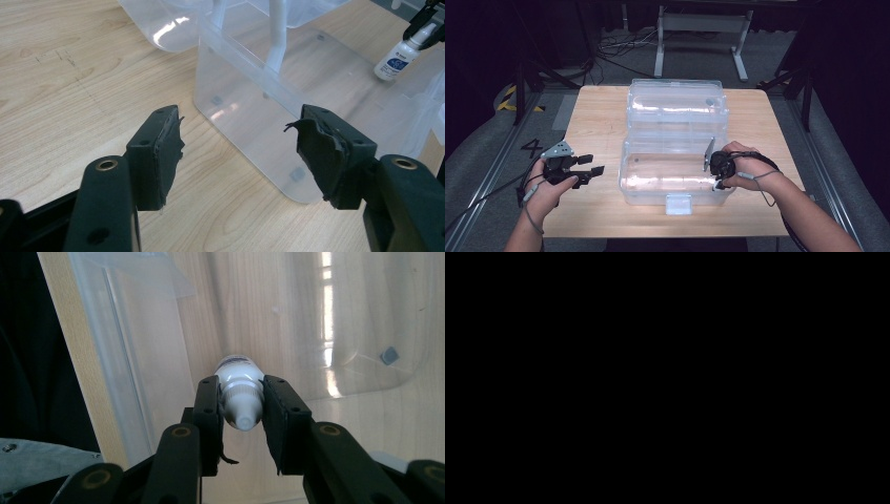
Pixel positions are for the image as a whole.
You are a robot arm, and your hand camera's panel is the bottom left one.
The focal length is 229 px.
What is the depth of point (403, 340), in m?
0.16
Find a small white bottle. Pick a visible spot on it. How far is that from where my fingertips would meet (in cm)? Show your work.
Where the fingertips would meet: at (240, 395), depth ≈ 11.2 cm
Small white bottle: at (238, 382), depth ≈ 9.8 cm
Forward = object depth − fingertip depth = 9.8 − 11.2 = -1.4 cm
Right of the fingertips ≈ -0.2 cm
Down from the fingertips ≈ -0.7 cm
Total distance = √(forward² + right² + down²) = √((-1.4)² + (-0.2)² + (-0.7)²) = 1.6 cm
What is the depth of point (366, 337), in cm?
16.3
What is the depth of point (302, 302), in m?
0.16
